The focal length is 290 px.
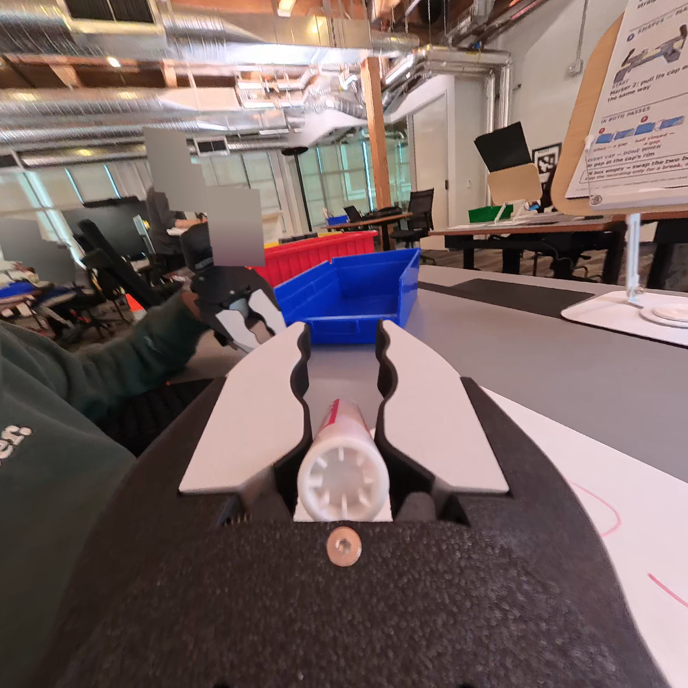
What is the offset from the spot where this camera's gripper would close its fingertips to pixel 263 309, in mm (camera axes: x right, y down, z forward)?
(-105, -38, 235)

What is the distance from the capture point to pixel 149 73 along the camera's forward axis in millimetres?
3994

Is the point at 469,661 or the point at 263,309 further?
the point at 263,309

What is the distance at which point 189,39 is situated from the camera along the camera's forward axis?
265.0cm

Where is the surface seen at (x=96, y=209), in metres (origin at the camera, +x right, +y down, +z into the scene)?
(-3.915, -2.138, 4.574)

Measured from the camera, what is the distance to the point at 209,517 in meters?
0.057

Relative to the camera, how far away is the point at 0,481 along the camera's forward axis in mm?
168

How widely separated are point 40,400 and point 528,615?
0.341 metres

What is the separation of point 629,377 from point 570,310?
0.191m

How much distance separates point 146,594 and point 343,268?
0.693 metres

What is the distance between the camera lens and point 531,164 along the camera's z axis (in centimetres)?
170.9

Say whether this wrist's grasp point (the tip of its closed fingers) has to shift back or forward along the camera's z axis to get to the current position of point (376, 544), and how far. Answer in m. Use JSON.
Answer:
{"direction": "back", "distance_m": 0.094}

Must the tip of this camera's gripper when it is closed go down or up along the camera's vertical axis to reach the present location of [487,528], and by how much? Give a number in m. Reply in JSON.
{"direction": "down", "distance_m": 0.044}

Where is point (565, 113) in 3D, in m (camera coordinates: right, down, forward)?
(2.873, -2.980, 3.736)

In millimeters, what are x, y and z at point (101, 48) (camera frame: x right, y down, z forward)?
(-2084, -2537, 2478)

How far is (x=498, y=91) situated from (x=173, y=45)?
4.325 metres

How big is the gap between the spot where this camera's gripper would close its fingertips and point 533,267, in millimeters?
3602

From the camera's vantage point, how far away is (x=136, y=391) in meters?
0.402

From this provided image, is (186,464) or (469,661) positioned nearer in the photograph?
(469,661)

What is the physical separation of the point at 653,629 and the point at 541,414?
0.503ft

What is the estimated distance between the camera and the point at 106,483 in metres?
0.219

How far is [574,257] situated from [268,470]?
2289 mm

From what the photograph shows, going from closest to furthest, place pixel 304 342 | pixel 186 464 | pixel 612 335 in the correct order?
pixel 186 464
pixel 304 342
pixel 612 335

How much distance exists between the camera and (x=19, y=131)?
12.278 feet

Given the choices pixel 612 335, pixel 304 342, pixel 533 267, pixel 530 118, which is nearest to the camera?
pixel 304 342

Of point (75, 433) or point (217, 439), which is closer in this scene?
point (217, 439)

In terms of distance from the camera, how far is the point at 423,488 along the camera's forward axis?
0.215 ft
